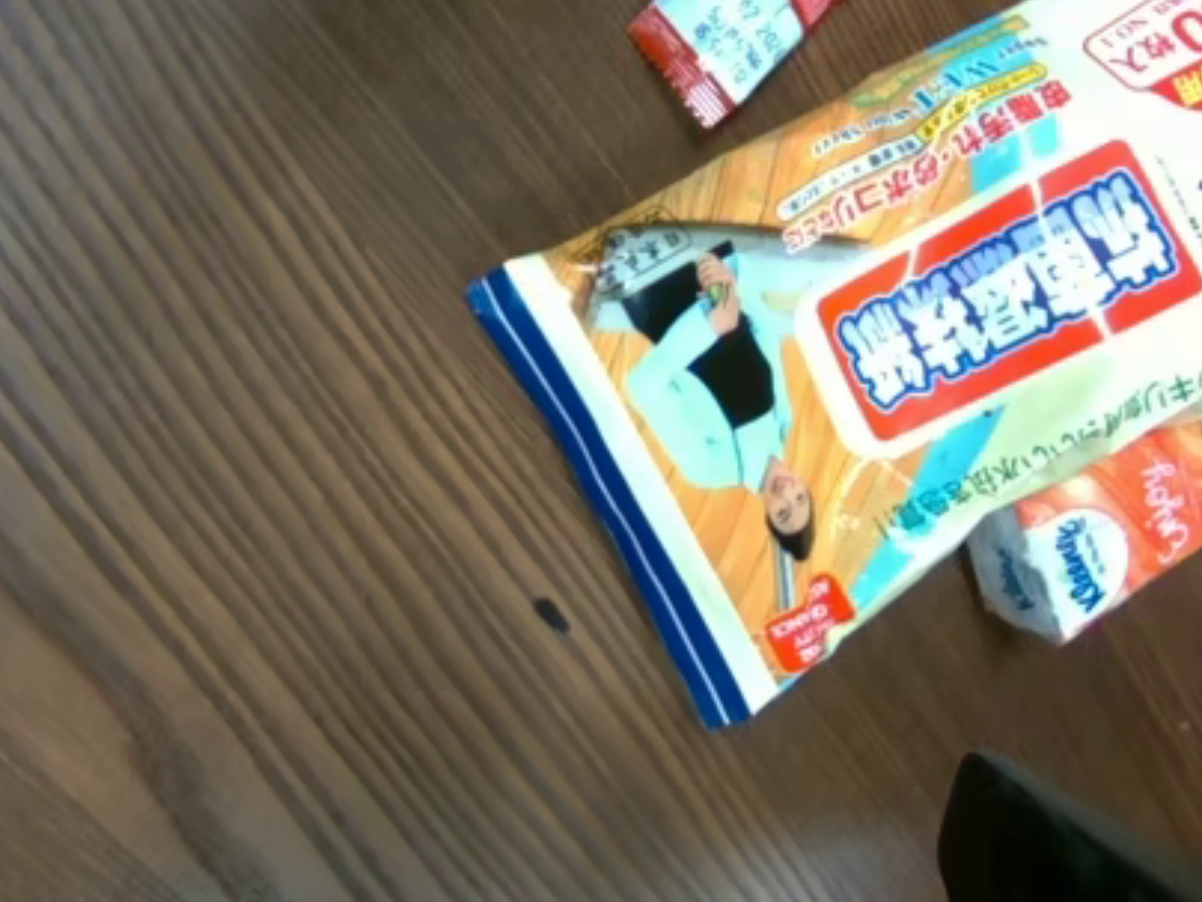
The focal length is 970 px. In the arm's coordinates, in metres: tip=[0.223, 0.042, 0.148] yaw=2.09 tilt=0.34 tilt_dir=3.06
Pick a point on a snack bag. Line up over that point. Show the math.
Snack bag: pixel (1072, 254)
Where the gripper would land: (337, 487)
Gap right in the image ≈ 0.175 m
Gap up in the image ≈ 0.062 m
Image right, in the arm's axes = (cos(yaw), sin(yaw)) = (cos(2.09), sin(2.09)) = (-0.496, 0.868)
Image up, in the arm's axes = (-sin(yaw), cos(yaw)) = (-0.868, -0.496)
Move = gap right * image right + gap up * image up = 0.175 * (-0.496, 0.868) + 0.062 * (-0.868, -0.496) = (-0.141, 0.121) m
Goal = tip + move = (0.223, 0.042) + (-0.141, 0.121) = (0.082, 0.163) m
Length of the move = sqrt((-0.141)^2 + 0.121^2) = 0.186 m
Lined up before moving (within 0.02 m)? 0.186 >= 0.02, so no
